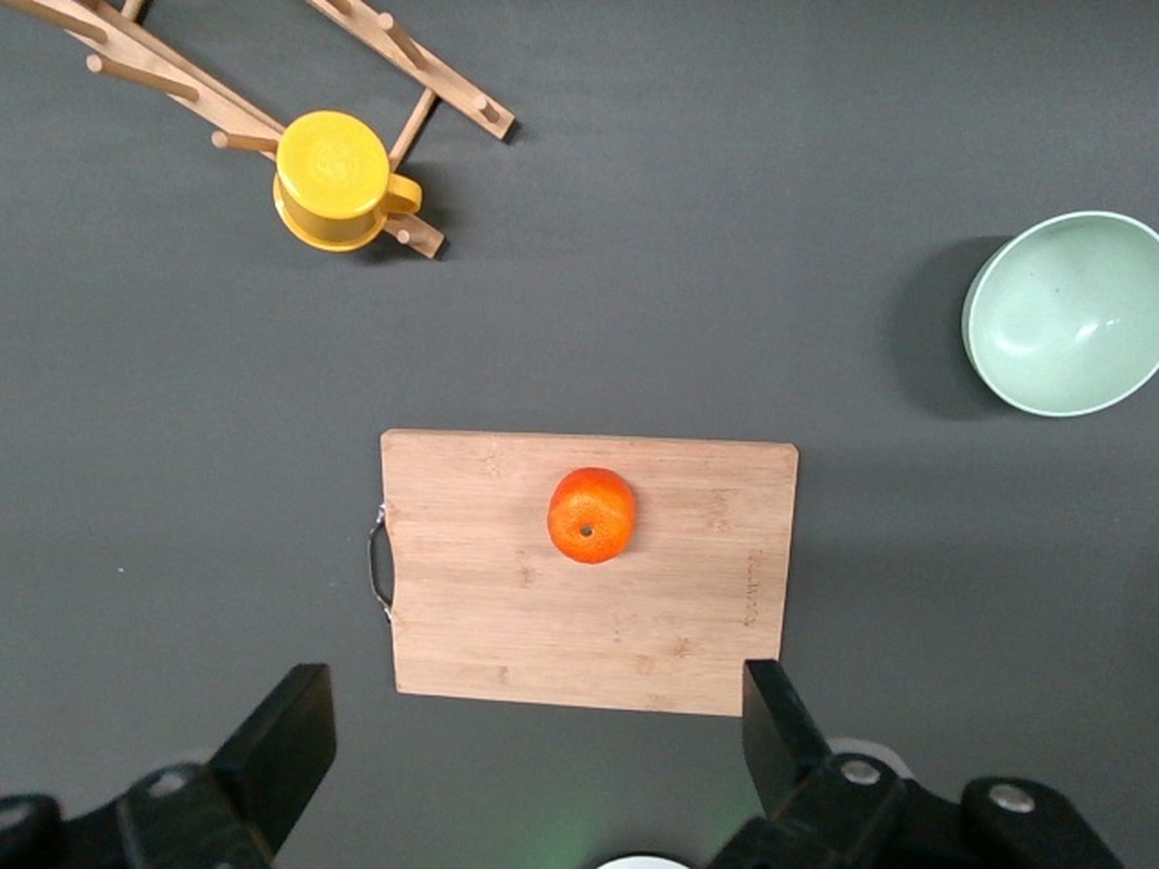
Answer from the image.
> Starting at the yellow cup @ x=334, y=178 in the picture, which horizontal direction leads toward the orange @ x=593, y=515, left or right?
right
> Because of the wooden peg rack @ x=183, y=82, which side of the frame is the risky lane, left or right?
left
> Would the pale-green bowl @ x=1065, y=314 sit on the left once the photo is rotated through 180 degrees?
yes
